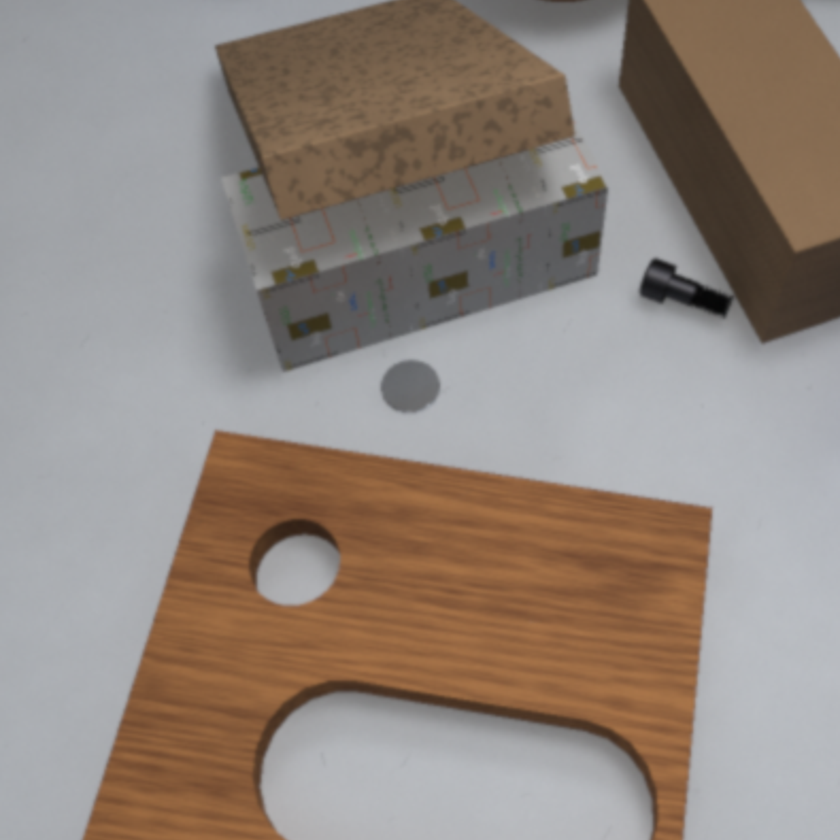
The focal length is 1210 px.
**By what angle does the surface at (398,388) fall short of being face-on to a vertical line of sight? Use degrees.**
0

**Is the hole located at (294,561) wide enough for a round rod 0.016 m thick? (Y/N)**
Y

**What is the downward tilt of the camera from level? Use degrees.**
63

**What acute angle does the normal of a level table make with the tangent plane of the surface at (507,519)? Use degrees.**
90

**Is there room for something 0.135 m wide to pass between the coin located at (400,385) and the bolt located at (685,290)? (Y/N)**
N

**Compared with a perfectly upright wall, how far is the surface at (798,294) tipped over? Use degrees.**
0

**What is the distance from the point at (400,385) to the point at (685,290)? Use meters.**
0.110

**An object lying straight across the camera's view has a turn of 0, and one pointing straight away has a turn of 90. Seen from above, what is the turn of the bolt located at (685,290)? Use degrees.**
27

